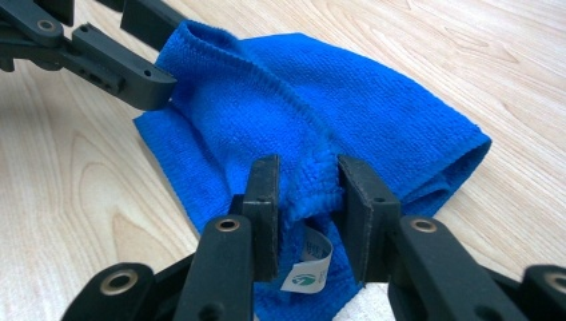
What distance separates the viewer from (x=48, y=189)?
0.161 m

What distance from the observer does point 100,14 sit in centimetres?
27.0

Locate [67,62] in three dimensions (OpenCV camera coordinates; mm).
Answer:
(-85, -39, 114)

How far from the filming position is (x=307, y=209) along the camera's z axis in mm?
82

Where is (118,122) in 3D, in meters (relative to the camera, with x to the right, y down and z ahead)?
(-0.108, -0.025, 0.189)

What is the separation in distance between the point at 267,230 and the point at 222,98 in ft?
0.285

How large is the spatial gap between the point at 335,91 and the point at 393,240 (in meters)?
0.112

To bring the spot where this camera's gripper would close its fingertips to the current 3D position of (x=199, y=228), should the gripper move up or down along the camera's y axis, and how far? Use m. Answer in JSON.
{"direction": "down", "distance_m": 0.024}

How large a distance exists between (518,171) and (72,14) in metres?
0.259

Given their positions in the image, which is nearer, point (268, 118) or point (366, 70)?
point (268, 118)

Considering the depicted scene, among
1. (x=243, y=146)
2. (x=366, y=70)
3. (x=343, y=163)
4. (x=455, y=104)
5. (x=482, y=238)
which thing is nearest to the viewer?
(x=343, y=163)

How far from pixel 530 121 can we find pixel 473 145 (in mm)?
87

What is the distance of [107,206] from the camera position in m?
0.154

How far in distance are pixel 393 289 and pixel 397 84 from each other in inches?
4.67

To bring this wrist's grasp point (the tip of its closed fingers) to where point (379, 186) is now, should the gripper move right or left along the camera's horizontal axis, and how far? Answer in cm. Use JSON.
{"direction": "right", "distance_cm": 1.8}

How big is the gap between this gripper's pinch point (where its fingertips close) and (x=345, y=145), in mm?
45

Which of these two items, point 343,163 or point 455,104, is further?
point 455,104

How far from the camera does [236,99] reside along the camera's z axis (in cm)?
13.7

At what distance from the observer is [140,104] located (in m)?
0.127

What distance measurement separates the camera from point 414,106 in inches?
5.87

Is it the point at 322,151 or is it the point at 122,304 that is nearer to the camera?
the point at 122,304

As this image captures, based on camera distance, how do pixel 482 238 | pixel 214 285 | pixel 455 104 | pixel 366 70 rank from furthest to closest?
pixel 455 104 → pixel 366 70 → pixel 482 238 → pixel 214 285

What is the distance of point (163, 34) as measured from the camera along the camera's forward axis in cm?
14.6

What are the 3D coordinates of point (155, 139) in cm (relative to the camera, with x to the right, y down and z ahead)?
(-7.3, -1.2, 16.7)

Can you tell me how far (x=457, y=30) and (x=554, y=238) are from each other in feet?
0.587

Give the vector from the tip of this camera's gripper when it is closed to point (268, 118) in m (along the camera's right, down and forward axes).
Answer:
(-0.015, -0.024, 0.011)

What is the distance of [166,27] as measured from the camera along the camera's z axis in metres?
0.143
